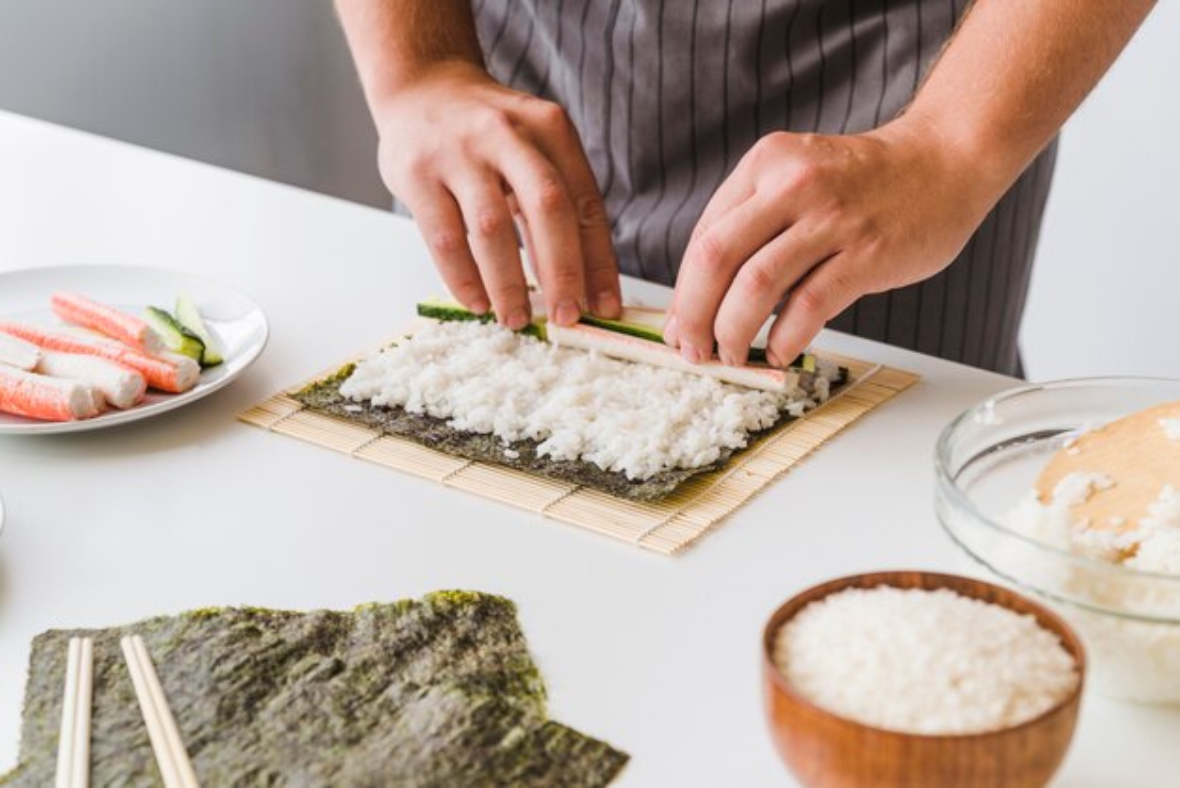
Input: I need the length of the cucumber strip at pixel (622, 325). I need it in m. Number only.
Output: 0.194
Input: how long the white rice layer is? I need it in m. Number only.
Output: 0.212
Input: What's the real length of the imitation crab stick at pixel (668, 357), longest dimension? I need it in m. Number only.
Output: 0.122
